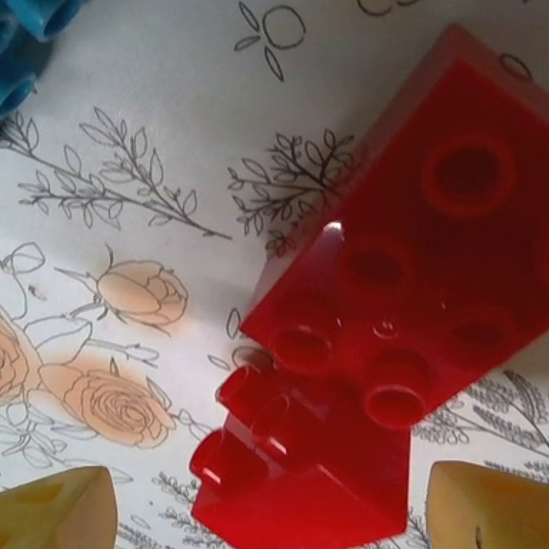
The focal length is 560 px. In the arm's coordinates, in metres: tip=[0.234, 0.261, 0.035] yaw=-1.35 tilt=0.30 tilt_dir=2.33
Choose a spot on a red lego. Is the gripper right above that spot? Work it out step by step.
Red lego: pixel (303, 476)
Where the gripper would land: (271, 489)
Error right in the picture ≈ 0.007 m
Error up in the picture ≈ 0.012 m
Picture right, in the arm's axes = (cos(yaw), sin(yaw)) = (cos(-1.35), sin(-1.35)) = (0.219, -0.976)
Picture up, in the arm's axes = (-sin(yaw), cos(yaw)) = (0.976, 0.219)
Move = error right · picture right + error up · picture up = 0.007 · (0.219, -0.976) + 0.012 · (0.976, 0.219) = (0.013, -0.004) m
New position = tip + move = (0.234, 0.261) + (0.013, -0.004) = (0.247, 0.257) m
Length of the move = √(0.013² + (-0.004)²) = 0.014 m
Lined up (within 0.02 m)? 0.014 < 0.02, so yes
